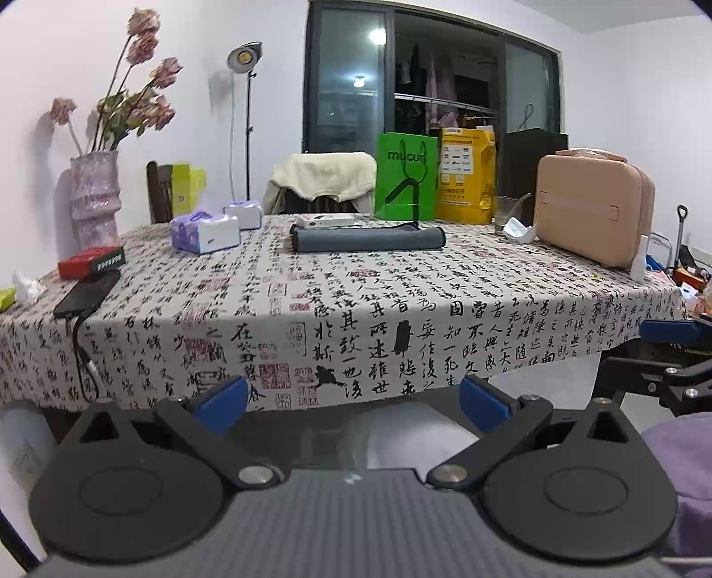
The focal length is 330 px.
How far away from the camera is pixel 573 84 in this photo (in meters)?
2.213

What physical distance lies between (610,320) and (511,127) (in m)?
2.698

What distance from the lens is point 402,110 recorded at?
2.956m

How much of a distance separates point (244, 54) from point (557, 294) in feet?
6.947

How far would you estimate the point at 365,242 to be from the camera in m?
0.611

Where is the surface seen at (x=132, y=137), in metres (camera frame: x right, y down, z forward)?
(-0.762, -0.545, 0.859)

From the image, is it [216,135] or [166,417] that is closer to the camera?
[166,417]

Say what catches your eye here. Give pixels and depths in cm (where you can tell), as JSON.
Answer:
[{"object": "yellow bag", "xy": [467, 176], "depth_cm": 96.9}, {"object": "calligraphy-print cloth", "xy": [356, 303], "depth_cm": 38.5}, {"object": "pink case", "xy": [592, 209], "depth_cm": 59.0}, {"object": "dark grey towel", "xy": [367, 238], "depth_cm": 61.1}, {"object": "red box", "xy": [91, 262], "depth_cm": 43.9}, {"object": "glass", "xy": [507, 214]}]

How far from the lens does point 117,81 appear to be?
0.647 metres

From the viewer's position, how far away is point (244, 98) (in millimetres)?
1809

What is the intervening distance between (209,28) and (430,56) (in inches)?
105.69

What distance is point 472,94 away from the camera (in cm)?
338.2

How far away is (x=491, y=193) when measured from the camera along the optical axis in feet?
3.362

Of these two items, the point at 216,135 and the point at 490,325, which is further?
the point at 216,135

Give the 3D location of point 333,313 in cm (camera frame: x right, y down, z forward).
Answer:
(-2.3, 1.9, 36.5)

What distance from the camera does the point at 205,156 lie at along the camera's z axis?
1.690 metres

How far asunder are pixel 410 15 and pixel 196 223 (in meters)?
2.734
